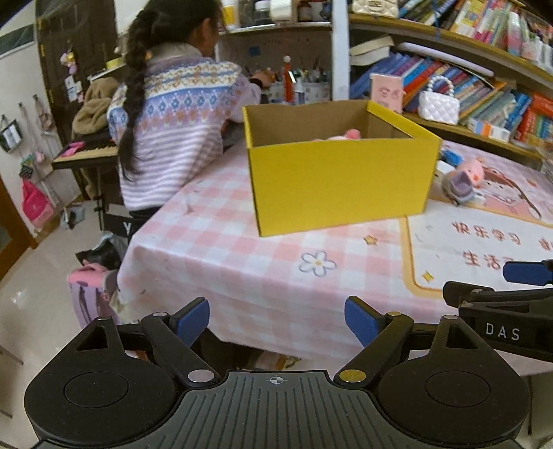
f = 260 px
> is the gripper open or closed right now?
Open, jaws apart
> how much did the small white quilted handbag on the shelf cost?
Can't tell the handbag's price from a photo.
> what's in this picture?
A wrist-camera view of a room with an open yellow box on a table covered in a pink and white patterned cloth, a person with a long dark braid standing at the left, shelves of books behind, and black gripper parts in the foreground.
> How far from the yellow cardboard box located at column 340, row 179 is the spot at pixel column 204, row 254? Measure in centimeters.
About 17.9 cm.
